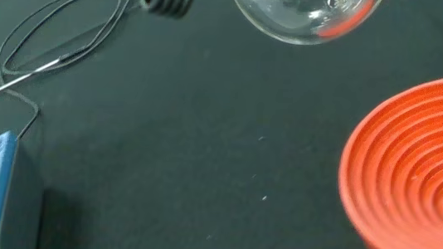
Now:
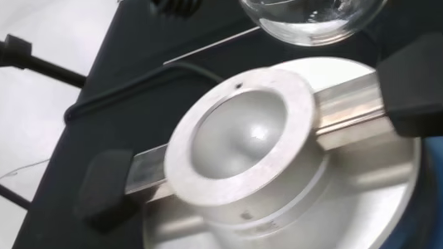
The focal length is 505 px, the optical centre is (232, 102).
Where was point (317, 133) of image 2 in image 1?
out of view
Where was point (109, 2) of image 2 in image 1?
out of view
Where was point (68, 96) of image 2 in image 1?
out of view
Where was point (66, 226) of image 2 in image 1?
out of view
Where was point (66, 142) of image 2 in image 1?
out of view
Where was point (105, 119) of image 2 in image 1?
out of view
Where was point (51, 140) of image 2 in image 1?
out of view
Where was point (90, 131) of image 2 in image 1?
out of view
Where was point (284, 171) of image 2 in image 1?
out of view
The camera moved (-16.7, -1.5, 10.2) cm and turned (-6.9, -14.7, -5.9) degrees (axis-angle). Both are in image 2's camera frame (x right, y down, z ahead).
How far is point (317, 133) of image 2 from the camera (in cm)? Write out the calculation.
In image 1: out of view, so can't triangulate
Depth ≈ 20.7 cm
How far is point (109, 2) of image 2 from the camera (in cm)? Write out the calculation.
In image 1: out of view, so can't triangulate
Depth ≈ 293.4 cm
